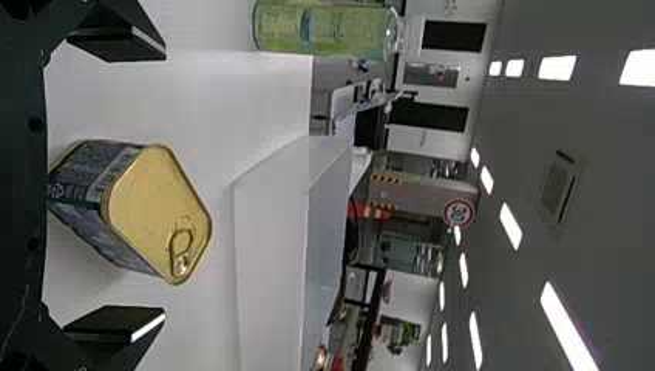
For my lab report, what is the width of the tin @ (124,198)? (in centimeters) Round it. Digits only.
7
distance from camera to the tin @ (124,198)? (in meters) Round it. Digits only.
0.17
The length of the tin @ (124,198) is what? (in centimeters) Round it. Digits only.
11
